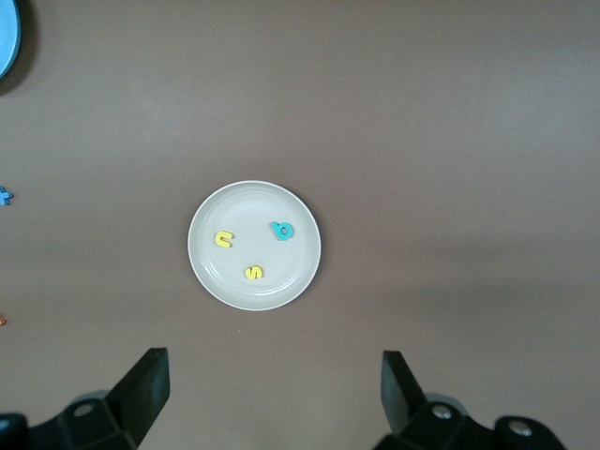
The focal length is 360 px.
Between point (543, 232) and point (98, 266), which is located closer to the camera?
point (543, 232)

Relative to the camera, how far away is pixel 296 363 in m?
0.59

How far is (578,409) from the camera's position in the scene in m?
0.59

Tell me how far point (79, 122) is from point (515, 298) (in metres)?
0.72

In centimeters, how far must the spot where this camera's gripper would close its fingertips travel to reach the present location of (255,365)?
47.2

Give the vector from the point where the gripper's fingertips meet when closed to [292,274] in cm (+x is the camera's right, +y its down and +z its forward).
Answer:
(-0.4, 1.4, 39.7)

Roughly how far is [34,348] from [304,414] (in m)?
0.47

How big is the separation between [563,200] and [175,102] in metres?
0.59

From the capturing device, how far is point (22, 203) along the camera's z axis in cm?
56.7

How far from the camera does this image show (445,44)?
1.658 feet

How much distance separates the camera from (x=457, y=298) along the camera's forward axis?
566 mm

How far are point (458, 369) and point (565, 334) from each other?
0.17m

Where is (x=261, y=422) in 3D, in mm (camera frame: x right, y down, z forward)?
(-71, 335, 617)

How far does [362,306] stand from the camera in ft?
1.88

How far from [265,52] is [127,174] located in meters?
0.28

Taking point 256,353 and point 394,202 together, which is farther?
point 256,353

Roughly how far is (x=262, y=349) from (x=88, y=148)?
415 mm

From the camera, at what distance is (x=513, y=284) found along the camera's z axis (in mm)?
559

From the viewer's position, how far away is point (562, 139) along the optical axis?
521 millimetres

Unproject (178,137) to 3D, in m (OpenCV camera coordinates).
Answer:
(-0.185, -0.133, 0.541)

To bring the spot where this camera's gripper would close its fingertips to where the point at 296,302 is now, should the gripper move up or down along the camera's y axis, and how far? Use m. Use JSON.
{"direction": "down", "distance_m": 0.061}

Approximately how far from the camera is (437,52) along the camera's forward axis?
507 mm

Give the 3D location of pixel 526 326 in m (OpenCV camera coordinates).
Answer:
(0.355, 0.159, 0.569)

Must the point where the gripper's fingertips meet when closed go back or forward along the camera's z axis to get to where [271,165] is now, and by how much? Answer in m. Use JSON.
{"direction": "forward", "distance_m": 0.379}

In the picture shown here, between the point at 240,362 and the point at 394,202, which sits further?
the point at 240,362
